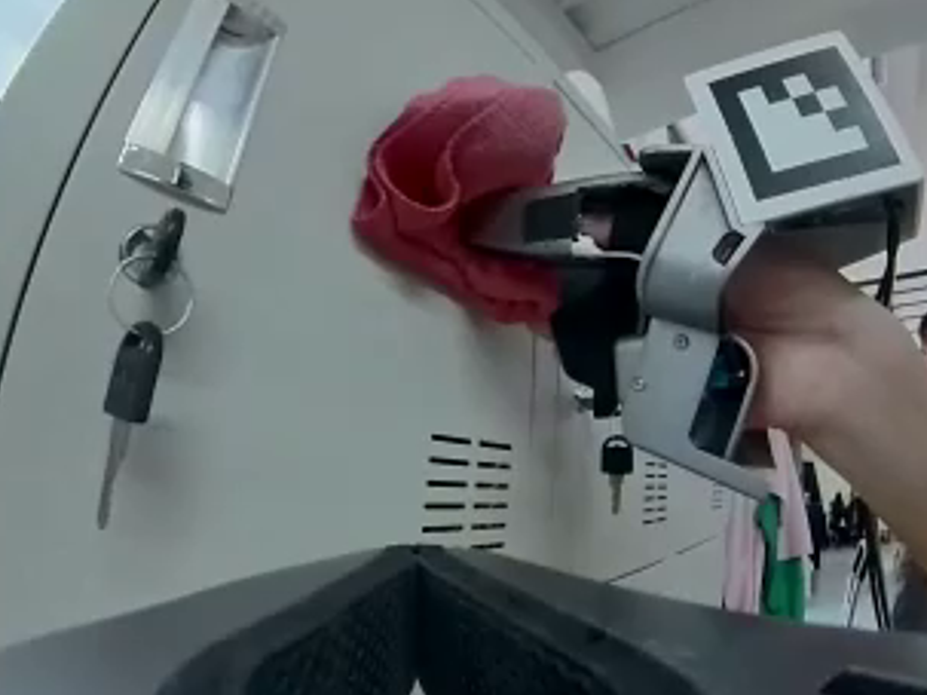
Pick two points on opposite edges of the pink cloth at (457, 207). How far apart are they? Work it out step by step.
Physical size ≈ 10.8 cm
Edges: (454, 299), (462, 79)
Size in the image = √((462 − 454)² + (299 − 79)²) = 220 px
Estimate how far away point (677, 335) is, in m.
0.154
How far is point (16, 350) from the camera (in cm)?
11.4
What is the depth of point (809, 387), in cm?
13.6
